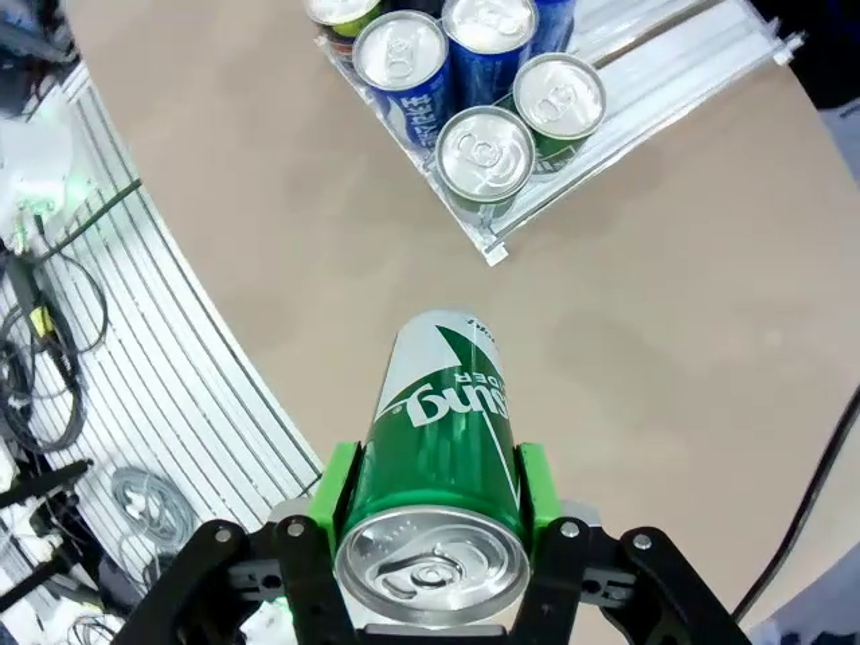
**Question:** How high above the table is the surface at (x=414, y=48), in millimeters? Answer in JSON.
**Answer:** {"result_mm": 142}

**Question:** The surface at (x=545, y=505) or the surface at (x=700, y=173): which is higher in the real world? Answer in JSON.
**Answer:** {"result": "surface at (x=545, y=505)"}

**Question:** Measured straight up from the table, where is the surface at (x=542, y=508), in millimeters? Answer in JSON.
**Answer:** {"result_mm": 284}

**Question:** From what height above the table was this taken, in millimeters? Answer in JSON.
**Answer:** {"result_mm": 392}

